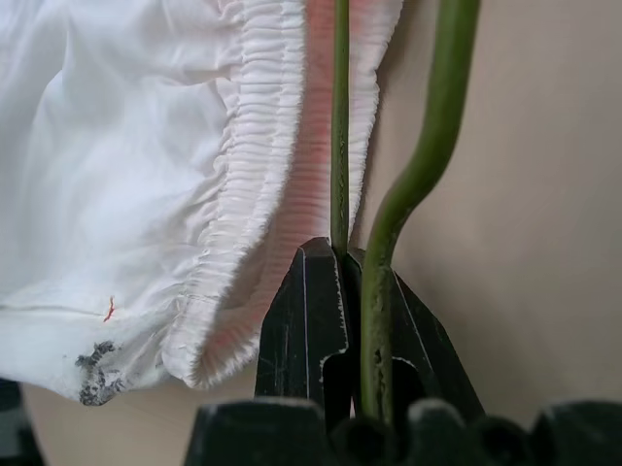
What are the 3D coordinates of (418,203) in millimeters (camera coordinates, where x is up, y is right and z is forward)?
(4, 17, 58)

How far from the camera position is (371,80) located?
0.345 feet

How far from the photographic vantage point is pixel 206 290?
0.345 feet

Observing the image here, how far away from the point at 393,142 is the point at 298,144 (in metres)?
0.026

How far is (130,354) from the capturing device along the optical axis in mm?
117

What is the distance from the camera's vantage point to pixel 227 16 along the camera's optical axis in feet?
0.362

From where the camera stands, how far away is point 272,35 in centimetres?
10.3

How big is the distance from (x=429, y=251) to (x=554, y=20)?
6.4 cm

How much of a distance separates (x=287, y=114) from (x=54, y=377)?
0.406 feet

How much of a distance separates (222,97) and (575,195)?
9.6 cm

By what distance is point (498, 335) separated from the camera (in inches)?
3.69

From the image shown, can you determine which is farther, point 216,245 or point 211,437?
point 216,245

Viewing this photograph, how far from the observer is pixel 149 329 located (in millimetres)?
114

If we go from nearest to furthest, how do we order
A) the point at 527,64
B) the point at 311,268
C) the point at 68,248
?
the point at 311,268
the point at 527,64
the point at 68,248

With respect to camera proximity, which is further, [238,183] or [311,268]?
[238,183]

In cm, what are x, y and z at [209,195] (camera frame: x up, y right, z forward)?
(1.0, -2.8, 11.1)

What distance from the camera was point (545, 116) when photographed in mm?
94

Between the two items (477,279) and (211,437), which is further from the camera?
(477,279)

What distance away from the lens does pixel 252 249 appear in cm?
10.4

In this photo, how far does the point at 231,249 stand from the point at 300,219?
0.022m

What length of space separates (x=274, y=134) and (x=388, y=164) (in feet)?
0.105

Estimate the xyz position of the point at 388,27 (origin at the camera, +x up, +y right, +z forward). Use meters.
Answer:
(0.054, 0.021, 0.102)

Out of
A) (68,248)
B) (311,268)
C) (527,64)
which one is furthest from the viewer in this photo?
(68,248)
